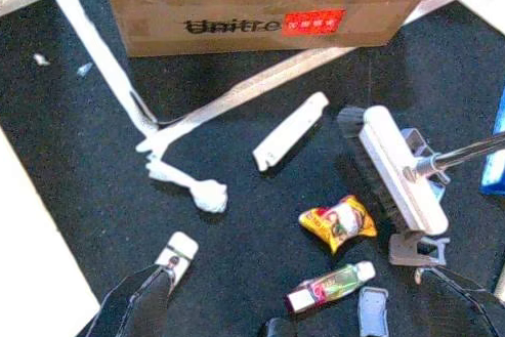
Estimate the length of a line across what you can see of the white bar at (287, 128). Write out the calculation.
Real size: about 4.4 cm
Endpoints: (281, 122), (299, 140)
Size in pixels = sqrt((299 - 281)^2 + (140 - 122)^2) = 25 px
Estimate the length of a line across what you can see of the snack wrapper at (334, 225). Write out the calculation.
Real size: about 10.1 cm
Endpoints: (313, 235), (368, 212)
Size in pixels = sqrt((368 - 313)^2 + (235 - 212)^2) = 60 px
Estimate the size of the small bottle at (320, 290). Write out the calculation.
Real size: about 16.4 cm
Endpoints: (288, 303), (375, 269)
Size in pixels = sqrt((375 - 288)^2 + (303 - 269)^2) = 93 px
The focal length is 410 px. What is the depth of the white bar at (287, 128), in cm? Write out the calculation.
Depth = focal length * real size / size in pixels = 410 * 4.4 / 25 = 72.2 cm
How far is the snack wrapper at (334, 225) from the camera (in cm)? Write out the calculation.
Depth = focal length * real size / size in pixels = 410 * 10.1 / 60 = 69.0 cm
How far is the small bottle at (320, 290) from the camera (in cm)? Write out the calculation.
Depth = focal length * real size / size in pixels = 410 * 16.4 / 93 = 72.3 cm
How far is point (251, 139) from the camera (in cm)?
71.2
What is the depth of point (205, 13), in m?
0.597
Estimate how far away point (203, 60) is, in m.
0.712
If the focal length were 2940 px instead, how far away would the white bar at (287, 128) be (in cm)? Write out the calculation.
Depth = focal length * real size / size in pixels = 2940 * 4.4 / 25 = 517.4 cm
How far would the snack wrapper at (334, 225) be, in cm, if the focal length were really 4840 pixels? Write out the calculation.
Depth = focal length * real size / size in pixels = 4840 * 10.1 / 60 = 814.7 cm
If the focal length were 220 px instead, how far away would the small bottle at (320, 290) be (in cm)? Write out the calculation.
Depth = focal length * real size / size in pixels = 220 * 16.4 / 93 = 38.8 cm
